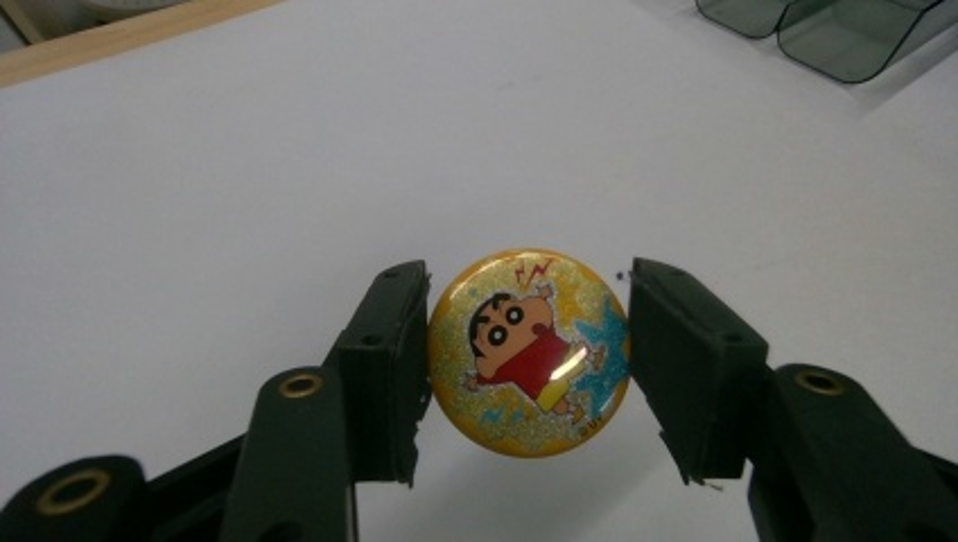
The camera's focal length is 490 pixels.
1. 5 centimeters: is the round yellow glitter badge @ x=527, y=324 wider than that? Yes or no?
No.
2. Tell me how far into the scene the round yellow glitter badge @ x=527, y=324 sits, measured from the camera. Answer in cm. Use a full sentence.
As far as I can tell, the round yellow glitter badge @ x=527, y=324 is 9.0 centimeters from the camera.
